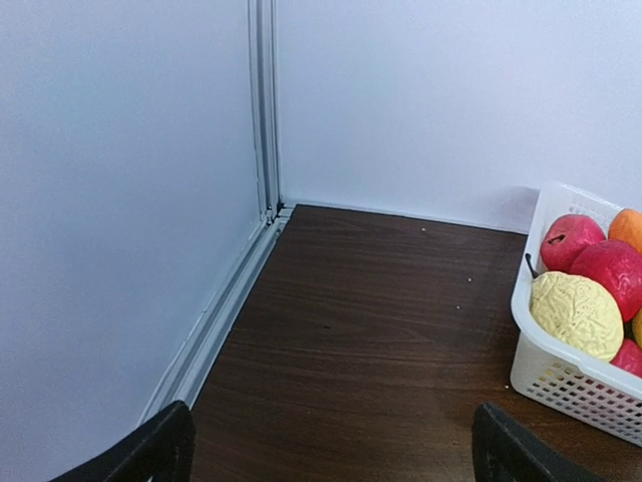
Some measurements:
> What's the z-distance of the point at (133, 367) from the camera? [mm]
~250 millimetres.
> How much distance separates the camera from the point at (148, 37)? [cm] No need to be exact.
~21 centimetres.
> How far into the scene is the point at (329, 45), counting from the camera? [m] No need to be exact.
~0.42 metres.
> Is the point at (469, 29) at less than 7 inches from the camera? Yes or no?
No.
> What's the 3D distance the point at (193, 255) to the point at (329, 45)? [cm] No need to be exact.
~34 centimetres.
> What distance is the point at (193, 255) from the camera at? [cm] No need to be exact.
~35 centimetres.
